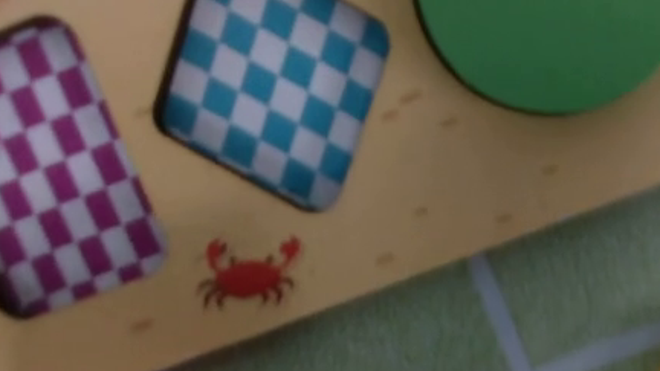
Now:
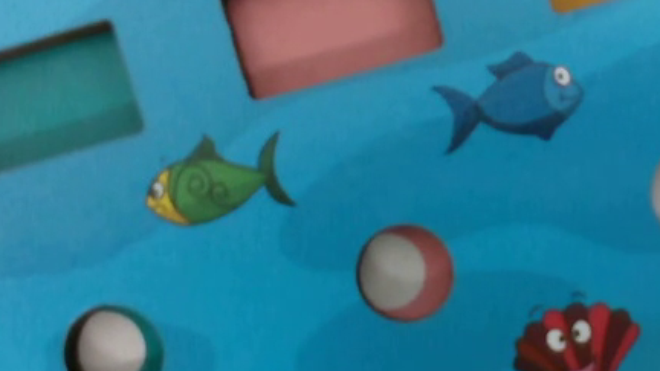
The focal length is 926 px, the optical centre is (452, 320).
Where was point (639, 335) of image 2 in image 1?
out of view
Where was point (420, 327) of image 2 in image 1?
out of view
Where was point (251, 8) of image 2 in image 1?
out of view
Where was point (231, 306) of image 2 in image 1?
out of view
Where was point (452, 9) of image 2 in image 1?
out of view
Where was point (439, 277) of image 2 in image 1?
out of view
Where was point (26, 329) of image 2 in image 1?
out of view
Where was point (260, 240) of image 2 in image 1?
out of view
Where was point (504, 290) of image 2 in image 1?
out of view
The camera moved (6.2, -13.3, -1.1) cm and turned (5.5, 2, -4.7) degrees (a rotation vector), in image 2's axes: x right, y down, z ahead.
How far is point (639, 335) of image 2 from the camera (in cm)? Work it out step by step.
Match in image 1: out of view, so can't triangulate
Depth by eye ~ 11.7 cm
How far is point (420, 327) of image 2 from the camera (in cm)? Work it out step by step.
Match in image 1: out of view, so can't triangulate
Depth by eye ~ 11.6 cm
